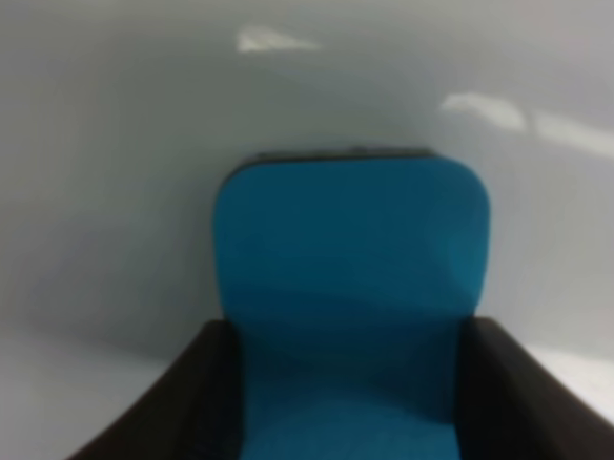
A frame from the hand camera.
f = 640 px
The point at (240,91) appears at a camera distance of 11.1 cm.
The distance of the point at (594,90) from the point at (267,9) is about 5.9 cm.
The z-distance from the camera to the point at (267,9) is 10.6 cm.
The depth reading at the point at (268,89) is 11.1 cm.
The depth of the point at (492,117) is 11.4 cm.
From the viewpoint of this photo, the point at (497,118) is 11.4 cm away.
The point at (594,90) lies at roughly 11.4 cm from the camera.
